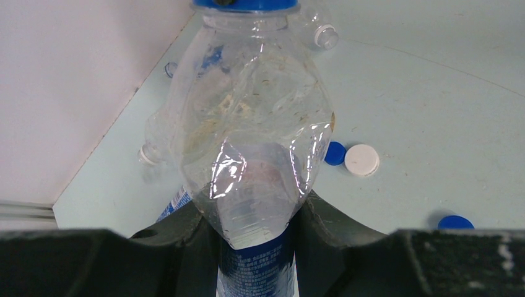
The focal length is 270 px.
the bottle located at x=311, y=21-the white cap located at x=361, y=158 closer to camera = white cap
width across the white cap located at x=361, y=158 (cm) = 4.0
